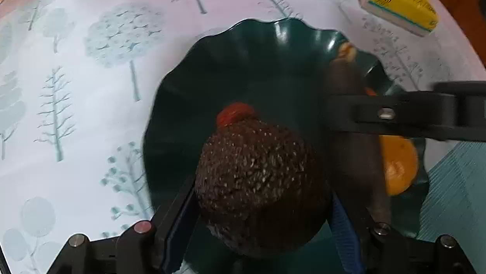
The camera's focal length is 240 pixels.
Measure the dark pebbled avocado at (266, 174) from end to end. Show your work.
Real size ≈ 5.3 cm
Edges: (220, 239), (296, 134)
Apparent size = √((296 − 220)² + (239 − 134)²) = 130 px
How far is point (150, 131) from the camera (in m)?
0.143
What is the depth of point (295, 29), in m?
0.207
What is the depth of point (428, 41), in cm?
31.6
